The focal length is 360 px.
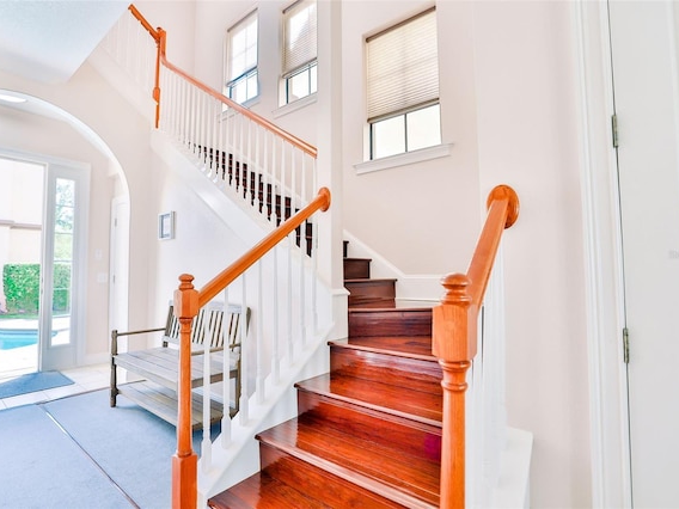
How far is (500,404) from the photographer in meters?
1.26

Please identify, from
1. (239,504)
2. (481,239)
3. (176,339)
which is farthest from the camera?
(176,339)

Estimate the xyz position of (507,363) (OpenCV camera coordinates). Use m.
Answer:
(0.68, 0.44, 1.49)

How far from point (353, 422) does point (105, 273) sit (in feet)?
14.3

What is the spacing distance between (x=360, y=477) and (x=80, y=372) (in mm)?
4303

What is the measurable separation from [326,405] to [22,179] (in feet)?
34.9

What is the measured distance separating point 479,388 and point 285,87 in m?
4.36

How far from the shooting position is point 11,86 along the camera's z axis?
3.03m

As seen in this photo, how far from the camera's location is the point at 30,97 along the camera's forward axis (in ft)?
10.3

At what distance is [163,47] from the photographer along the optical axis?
13.2ft

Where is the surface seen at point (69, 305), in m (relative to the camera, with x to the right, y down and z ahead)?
(-3.31, 0.62, 4.35)

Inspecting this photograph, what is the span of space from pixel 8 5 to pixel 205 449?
9.92ft

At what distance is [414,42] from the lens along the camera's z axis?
3.29m

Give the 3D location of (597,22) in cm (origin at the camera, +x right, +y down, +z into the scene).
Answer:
(92, -84, 133)

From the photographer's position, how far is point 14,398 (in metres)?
3.34

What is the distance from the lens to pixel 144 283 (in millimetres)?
3868

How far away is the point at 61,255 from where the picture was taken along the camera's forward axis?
4312 millimetres

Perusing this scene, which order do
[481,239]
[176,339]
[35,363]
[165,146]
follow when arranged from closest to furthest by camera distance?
[481,239] < [176,339] < [165,146] < [35,363]

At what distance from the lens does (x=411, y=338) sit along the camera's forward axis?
86.1 inches

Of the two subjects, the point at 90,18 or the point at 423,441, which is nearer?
the point at 423,441

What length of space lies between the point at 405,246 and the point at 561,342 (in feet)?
6.11

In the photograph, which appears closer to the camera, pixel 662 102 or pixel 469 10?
pixel 662 102

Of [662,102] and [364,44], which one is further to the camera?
[364,44]
